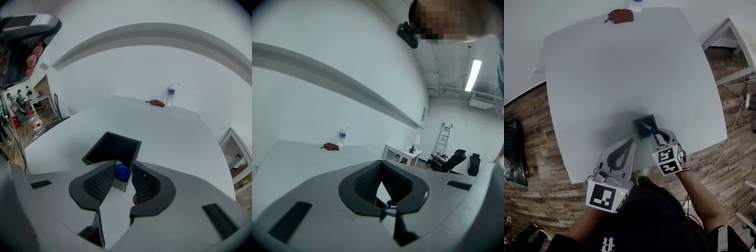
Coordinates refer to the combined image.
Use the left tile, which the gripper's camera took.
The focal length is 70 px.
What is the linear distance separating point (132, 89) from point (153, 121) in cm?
48.7

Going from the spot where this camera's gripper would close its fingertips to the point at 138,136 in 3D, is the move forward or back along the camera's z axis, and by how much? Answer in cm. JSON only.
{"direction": "forward", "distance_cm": 23.1}

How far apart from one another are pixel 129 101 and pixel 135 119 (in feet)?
0.995

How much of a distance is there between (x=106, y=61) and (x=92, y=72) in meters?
0.246

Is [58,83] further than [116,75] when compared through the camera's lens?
Yes

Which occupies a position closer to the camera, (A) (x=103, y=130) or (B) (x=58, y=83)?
(A) (x=103, y=130)

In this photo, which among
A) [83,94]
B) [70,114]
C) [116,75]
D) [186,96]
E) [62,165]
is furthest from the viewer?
[70,114]

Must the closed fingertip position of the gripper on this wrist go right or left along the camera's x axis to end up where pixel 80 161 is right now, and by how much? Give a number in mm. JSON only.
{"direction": "left", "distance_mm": 140}

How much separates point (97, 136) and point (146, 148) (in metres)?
0.216

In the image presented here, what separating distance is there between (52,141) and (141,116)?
1.712 feet

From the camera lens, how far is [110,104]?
0.616 metres

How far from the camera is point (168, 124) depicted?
16.59 inches

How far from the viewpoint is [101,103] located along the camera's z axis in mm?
644

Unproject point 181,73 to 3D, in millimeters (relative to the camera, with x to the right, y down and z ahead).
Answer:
(499, -452, 487)

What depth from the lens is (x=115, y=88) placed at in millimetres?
814

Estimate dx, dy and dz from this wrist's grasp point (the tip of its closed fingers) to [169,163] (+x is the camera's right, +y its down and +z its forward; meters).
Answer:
(0.174, 0.082, 0.128)

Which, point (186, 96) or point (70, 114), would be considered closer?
point (186, 96)

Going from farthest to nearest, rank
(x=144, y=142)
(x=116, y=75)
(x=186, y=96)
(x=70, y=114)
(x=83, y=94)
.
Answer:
1. (x=70, y=114)
2. (x=83, y=94)
3. (x=116, y=75)
4. (x=186, y=96)
5. (x=144, y=142)

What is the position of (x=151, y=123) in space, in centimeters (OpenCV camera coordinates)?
(15.1, -1.6, 42.5)

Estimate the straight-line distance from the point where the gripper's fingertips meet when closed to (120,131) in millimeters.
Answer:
254

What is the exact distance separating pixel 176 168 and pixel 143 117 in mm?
334

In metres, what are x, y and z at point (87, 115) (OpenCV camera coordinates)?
(-0.264, -0.068, 0.458)

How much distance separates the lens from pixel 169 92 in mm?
600

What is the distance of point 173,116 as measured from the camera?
507 millimetres

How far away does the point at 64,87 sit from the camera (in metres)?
1.123

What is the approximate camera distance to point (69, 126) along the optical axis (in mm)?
361

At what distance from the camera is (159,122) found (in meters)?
0.434
